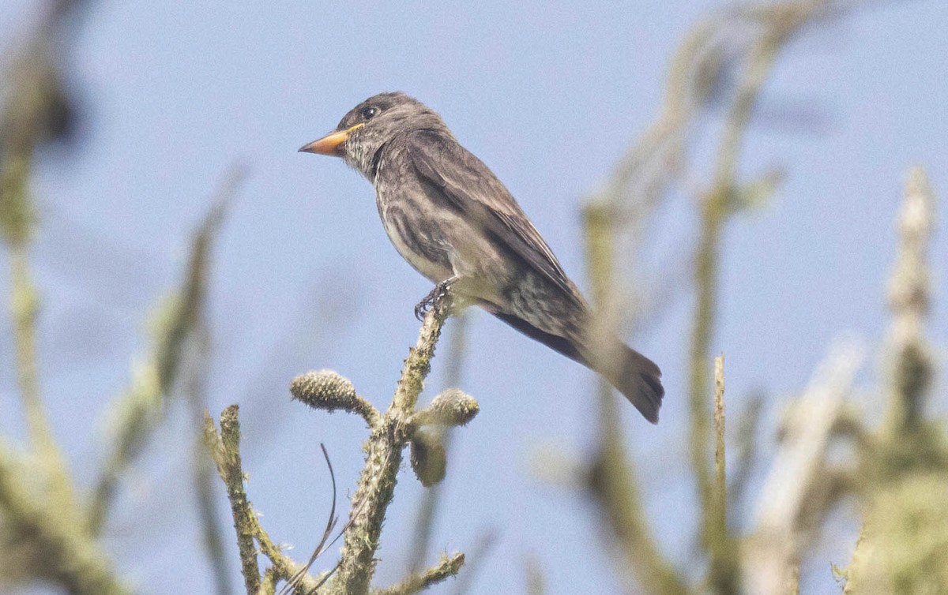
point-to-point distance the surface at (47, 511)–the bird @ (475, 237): 38 cm.
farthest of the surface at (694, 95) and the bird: The bird.
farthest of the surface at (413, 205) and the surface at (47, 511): The surface at (413, 205).
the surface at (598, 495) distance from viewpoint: 28 cm.
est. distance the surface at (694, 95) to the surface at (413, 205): 37 cm.
